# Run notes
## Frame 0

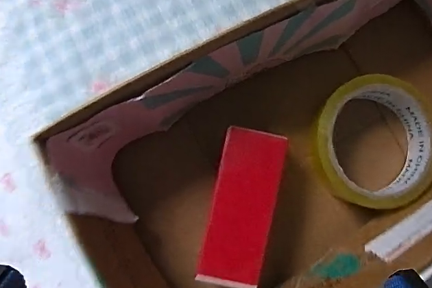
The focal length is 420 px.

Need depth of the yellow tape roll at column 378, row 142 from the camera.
0.317 metres
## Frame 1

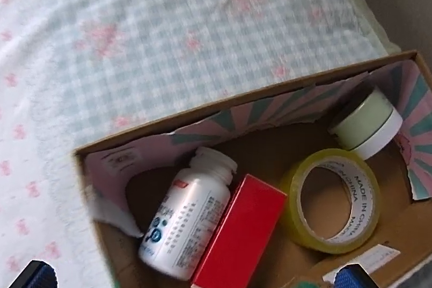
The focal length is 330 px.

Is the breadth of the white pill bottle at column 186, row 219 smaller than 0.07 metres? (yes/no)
Yes
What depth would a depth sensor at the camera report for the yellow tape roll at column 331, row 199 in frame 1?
0.318 metres
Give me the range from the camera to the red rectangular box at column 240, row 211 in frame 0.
0.273 metres
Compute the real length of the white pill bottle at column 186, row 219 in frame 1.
0.107 metres
